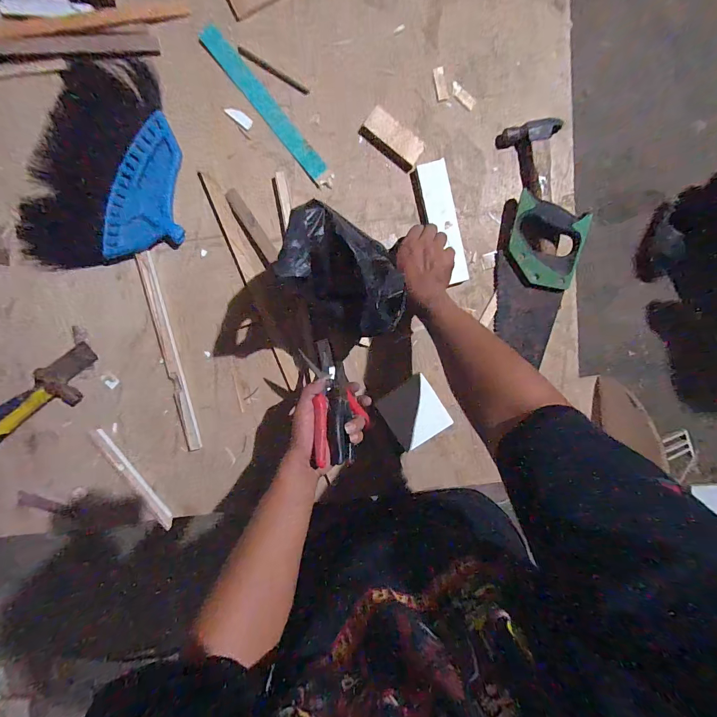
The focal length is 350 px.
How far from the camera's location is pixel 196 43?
0.541 m

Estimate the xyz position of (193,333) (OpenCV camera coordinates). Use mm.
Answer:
(-282, -43, 600)

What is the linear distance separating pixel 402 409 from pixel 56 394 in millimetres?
594

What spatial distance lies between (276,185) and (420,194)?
23.7 centimetres

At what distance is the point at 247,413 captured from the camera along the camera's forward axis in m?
0.625

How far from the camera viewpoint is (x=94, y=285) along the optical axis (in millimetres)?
584

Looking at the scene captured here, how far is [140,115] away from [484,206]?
22.41 inches

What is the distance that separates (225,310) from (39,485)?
444mm

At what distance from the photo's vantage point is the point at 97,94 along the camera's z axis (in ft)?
1.795

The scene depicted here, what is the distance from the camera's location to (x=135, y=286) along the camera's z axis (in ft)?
1.920

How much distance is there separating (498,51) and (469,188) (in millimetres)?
207

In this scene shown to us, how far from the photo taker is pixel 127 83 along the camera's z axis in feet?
1.782

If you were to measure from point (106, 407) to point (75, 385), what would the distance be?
0.062 meters

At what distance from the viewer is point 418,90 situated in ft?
1.854

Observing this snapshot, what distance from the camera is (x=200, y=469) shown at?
624mm

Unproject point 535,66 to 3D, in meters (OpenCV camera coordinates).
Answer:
(0.284, -0.468, 0.562)

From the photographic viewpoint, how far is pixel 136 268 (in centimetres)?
57.8

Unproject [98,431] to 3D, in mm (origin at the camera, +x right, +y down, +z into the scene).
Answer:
(-445, 124, 602)
